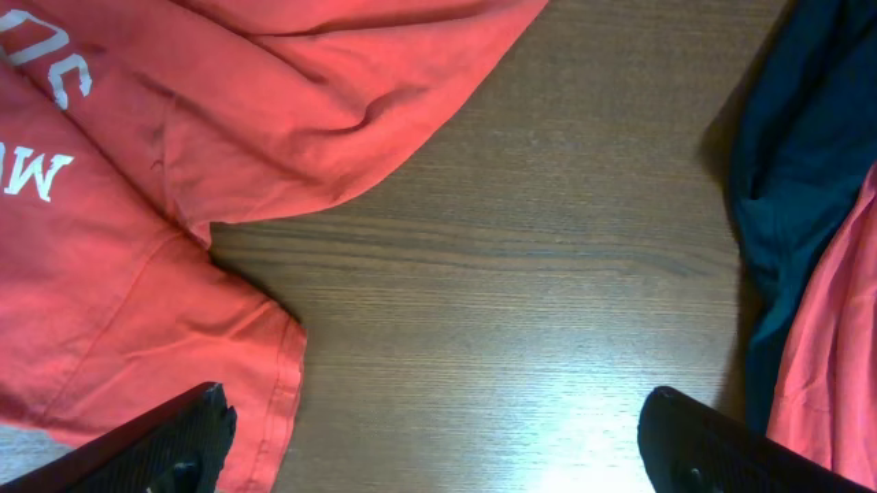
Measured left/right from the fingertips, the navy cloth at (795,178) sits 23.2 cm to the right.
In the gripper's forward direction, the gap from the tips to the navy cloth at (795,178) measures 20.7 cm.
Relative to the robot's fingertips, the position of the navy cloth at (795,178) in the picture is higher.
